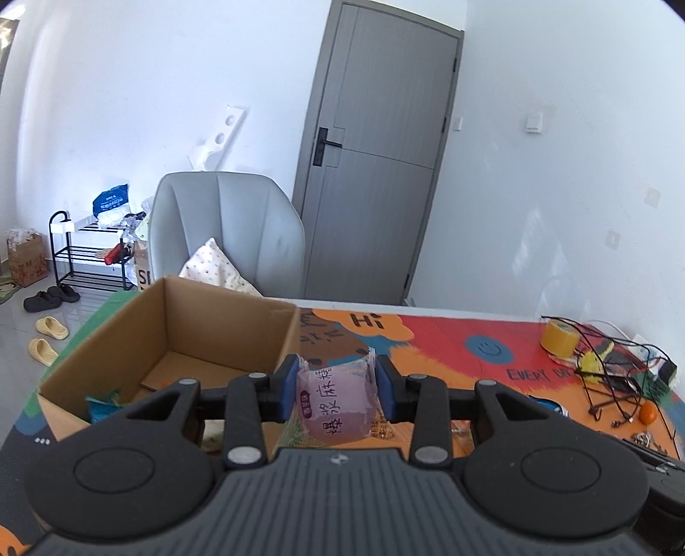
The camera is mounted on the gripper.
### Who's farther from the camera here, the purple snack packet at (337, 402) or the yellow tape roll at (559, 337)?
It's the yellow tape roll.

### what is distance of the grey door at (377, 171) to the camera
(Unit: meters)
About 1.832m.

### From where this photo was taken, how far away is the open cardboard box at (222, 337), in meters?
The camera is 0.322m from the open cardboard box at (222, 337).

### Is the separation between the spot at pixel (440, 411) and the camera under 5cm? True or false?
false

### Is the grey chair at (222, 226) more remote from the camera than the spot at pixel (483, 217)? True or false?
false

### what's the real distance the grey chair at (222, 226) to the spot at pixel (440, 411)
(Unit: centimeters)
Best guess: 88.6cm.

